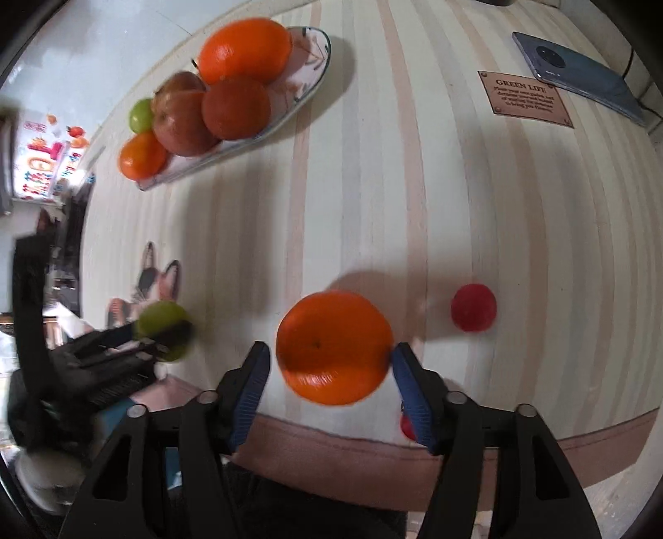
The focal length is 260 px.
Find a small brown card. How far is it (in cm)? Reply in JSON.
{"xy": [507, 96], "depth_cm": 11.6}
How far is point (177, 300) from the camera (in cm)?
22.5
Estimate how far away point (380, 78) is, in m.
0.152
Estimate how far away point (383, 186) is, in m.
0.152
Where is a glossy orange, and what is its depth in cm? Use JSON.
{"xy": [335, 341], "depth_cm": 11.2}
